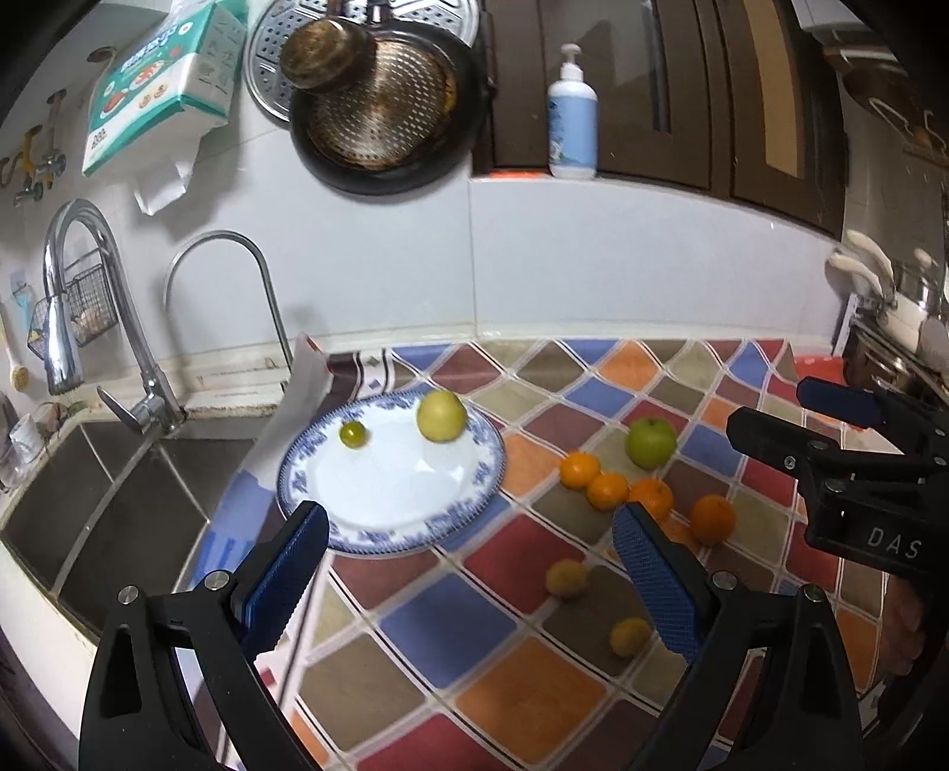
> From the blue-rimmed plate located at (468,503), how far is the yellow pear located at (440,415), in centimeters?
9.4 cm
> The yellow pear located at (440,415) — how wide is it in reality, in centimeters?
5.1 cm
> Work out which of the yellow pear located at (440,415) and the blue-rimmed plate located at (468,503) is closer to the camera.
the blue-rimmed plate
